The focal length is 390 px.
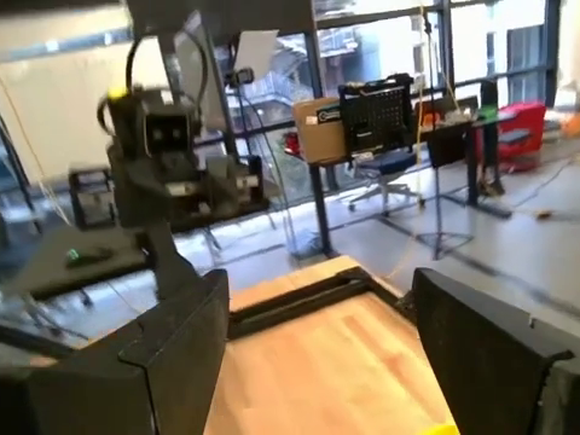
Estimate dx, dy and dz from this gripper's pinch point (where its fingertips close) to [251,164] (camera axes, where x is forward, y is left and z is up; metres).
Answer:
(0.316, 0.051, 0.075)

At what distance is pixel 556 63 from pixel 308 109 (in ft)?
12.955

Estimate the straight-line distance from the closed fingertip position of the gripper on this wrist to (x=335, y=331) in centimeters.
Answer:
63.7

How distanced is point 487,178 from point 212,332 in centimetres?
392.8

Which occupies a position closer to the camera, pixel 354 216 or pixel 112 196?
pixel 112 196

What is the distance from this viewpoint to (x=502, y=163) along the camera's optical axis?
394.2cm

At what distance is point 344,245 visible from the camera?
10.098 ft

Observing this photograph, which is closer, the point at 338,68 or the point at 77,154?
the point at 77,154

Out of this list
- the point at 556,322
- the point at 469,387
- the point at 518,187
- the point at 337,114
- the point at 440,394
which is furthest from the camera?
the point at 518,187

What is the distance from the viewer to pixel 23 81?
2696 mm

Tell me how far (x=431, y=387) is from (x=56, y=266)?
1015 millimetres

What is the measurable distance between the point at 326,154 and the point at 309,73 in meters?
1.569

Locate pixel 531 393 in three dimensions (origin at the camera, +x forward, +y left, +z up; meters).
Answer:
(0.061, -0.038, -0.028)

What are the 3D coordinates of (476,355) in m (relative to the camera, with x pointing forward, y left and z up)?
(0.075, -0.036, -0.027)

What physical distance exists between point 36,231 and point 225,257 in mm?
1379

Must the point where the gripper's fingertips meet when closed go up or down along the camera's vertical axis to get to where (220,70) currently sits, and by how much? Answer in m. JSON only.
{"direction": "up", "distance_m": 0.420}

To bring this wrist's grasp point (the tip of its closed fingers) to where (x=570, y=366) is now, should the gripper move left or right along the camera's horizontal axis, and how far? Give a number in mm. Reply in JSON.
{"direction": "right", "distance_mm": 31}

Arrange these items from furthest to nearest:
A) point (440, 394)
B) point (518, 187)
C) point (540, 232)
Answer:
point (518, 187) → point (540, 232) → point (440, 394)

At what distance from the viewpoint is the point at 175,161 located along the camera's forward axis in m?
0.395

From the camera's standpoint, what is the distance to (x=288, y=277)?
91.6 centimetres

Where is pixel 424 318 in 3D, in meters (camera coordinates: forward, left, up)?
(0.097, -0.033, -0.025)

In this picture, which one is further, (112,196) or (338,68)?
(338,68)

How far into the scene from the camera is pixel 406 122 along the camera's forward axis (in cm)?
248.6

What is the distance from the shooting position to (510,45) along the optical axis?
14.754 feet

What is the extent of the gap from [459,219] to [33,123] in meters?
3.308

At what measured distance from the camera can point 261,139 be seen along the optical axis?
370.0cm

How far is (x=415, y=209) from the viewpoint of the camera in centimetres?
350.4
